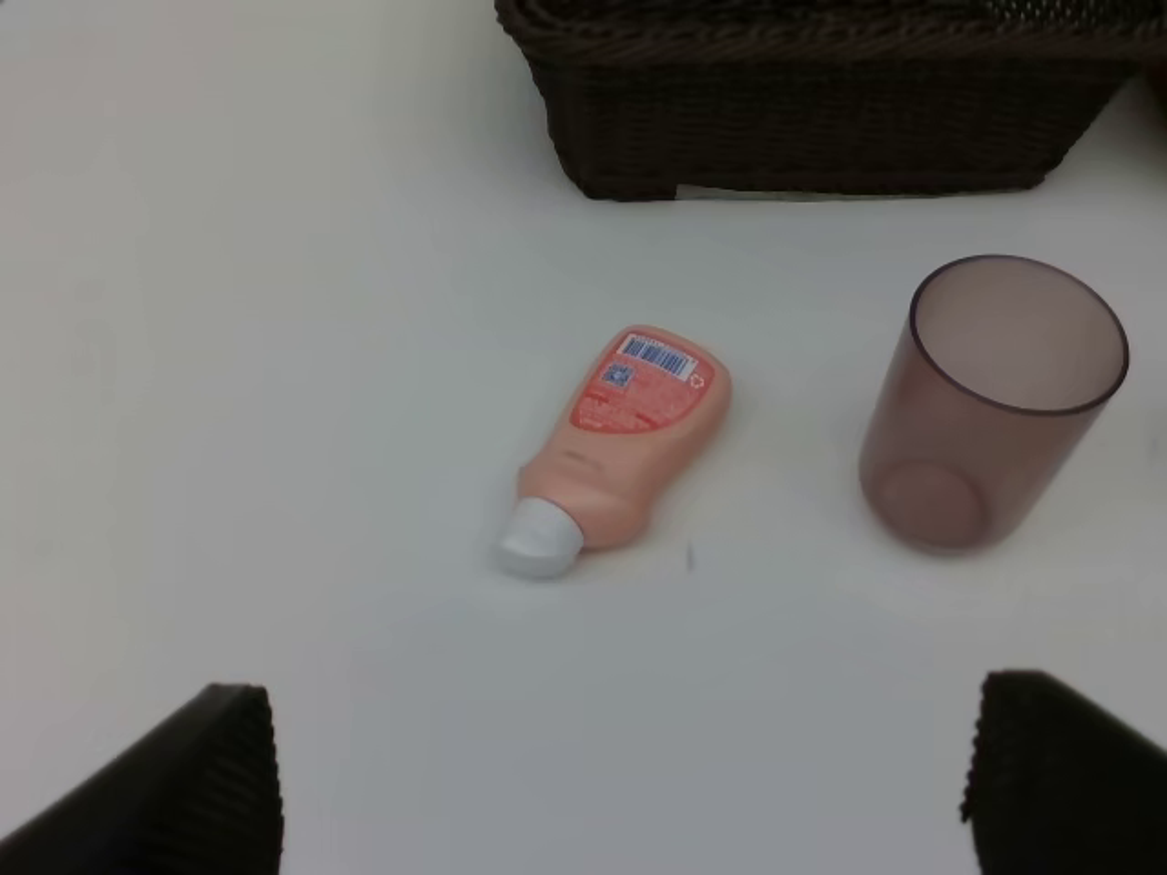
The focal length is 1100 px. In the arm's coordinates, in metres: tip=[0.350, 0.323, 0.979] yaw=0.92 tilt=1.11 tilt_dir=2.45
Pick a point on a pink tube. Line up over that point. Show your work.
Pink tube: pixel (619, 443)
Where the gripper would land: below the picture
Gap right in the picture ~ 0.023 m
Gap up in the picture ~ 0.210 m
Picture right, in the arm's axes = (cos(yaw), sin(yaw)) = (cos(0.92), sin(0.92)) = (0.606, 0.796)
Picture up, in the arm's axes = (-sin(yaw), cos(yaw)) = (-0.796, 0.606)
Move = gap right * picture right + gap up * picture up = 0.023 * (0.606, 0.796) + 0.210 * (-0.796, 0.606) = (-0.153, 0.146) m
Goal = tip + move = (0.350, 0.323) + (-0.153, 0.146) = (0.197, 0.469) m
Distance to move = sqrt((-0.153)**2 + 0.146**2) = 0.211 m
Lined up before the move (within 0.02 m)? 0.211 >= 0.02, so no
